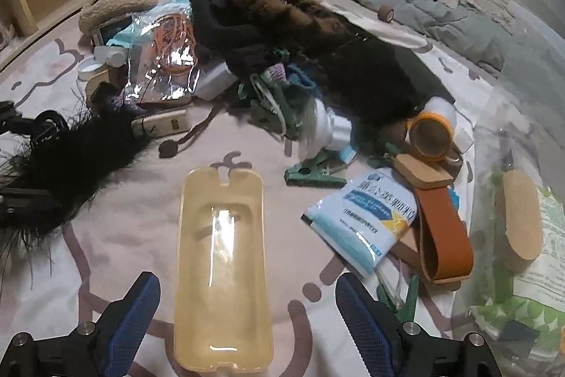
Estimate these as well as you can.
In camera coordinates, the blue-white packet seen at (364, 220) has a depth of 17.3 cm.
The estimated width of the translucent yellow tray seen at (224, 270) is 6.0 cm.
The camera sees the brown strap seen at (443, 249) at a depth of 13.9 cm.
A straight line from the translucent yellow tray seen at (224, 270) to the brown strap seen at (443, 249) would be 15.4 cm long.
